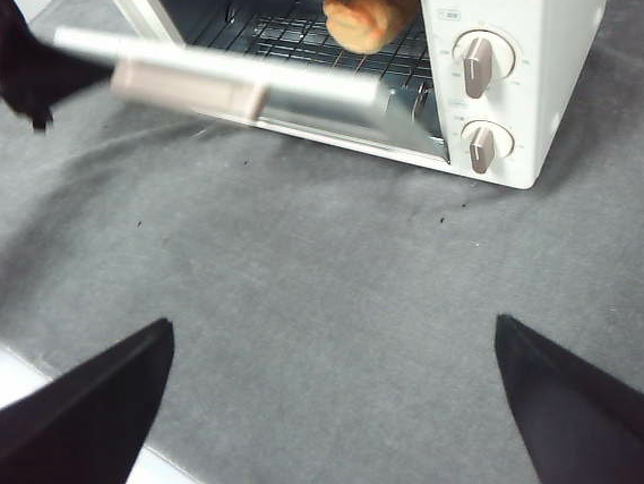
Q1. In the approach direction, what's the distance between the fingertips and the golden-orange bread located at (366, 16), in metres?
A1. The golden-orange bread located at (366, 16): 0.308 m.

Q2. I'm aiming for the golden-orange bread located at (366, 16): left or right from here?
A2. That's right.

